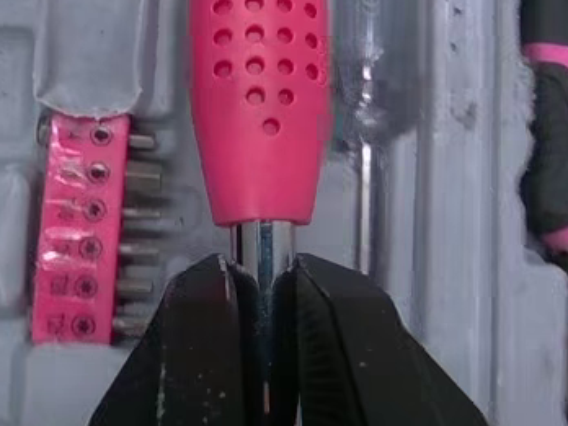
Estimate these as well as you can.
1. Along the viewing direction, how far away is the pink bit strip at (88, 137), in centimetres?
Its depth is about 12.5cm.
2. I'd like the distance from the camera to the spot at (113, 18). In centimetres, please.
It's about 12.7cm away.
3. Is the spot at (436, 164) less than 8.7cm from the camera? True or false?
false
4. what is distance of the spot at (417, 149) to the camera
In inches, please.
Roughly 5.3in from the viewpoint.
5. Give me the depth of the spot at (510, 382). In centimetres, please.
Depth: 13.2cm.
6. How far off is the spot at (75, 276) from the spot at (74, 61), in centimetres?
Close to 4.3cm.
